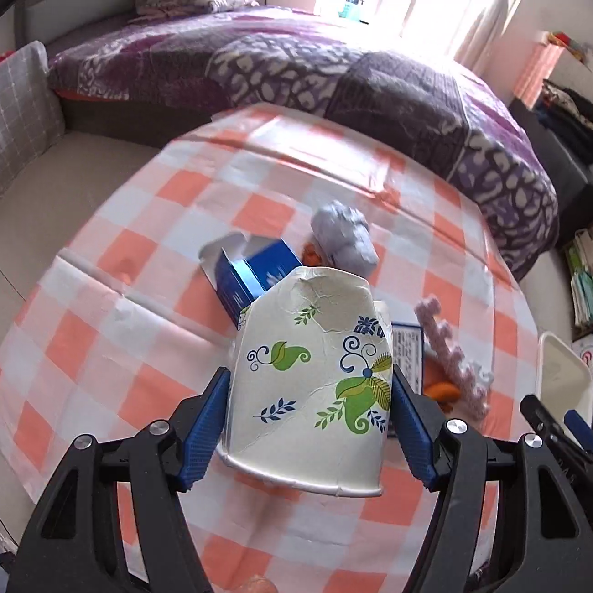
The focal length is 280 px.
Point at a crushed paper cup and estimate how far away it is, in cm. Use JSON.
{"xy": [307, 418], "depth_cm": 8.8}
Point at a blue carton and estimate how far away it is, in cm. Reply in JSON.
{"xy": [241, 266], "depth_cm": 23.6}
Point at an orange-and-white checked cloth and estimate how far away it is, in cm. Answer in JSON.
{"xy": [122, 330], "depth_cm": 21.9}
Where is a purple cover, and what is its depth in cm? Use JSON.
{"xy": [436, 114], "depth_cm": 39.6}
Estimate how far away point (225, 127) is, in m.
0.37
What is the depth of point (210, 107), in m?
0.49
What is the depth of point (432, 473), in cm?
6.1
